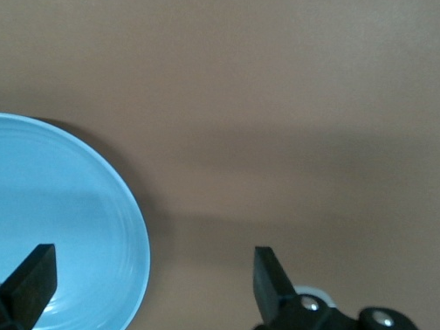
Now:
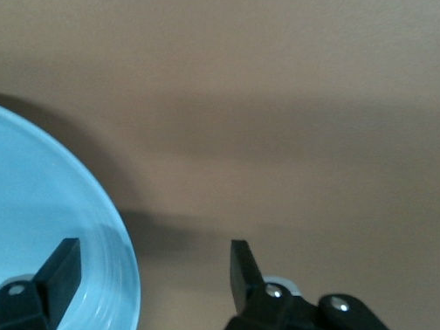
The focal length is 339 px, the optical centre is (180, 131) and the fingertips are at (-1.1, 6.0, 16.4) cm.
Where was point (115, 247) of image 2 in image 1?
[132, 228]
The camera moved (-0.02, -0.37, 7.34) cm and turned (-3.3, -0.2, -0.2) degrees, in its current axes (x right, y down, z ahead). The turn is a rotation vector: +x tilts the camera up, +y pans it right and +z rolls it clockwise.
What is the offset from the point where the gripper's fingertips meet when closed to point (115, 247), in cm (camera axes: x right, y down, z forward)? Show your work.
In image 1: (132, 228)
Lens distortion: small
With the camera's turn undone = (132, 228) rotated by (3.3, 0.2, 0.2) degrees = (134, 207)
Disparity in y = 207 - 247 = -40 px
Pixels from centre = 207 - 131 = 76 px
Depth = (focal length * move down - pixels from centre * move ahead) / disparity = (339 * (-0.37) - 76 * 7.34) / (-40) = (-125.43 - 557.84) / (-40) = -683.27 / (-40) = 17.1 cm
Right of the camera = (x - centre x) * depth / focal length = (115 - 180) * 17.1 / 339 = -3.3 cm
Down from the camera = (y - centre y) * depth / focal length = (247 - 131) * 17.1 / 339 = 5.9 cm
From the fingertips = (right, down, depth) - fingertips = (-3.3, 5.9, 17.1) - (-1.1, 6.0, 16.4) = (-2.2, -0.1, 0.7) cm
Between the fingers? maybe
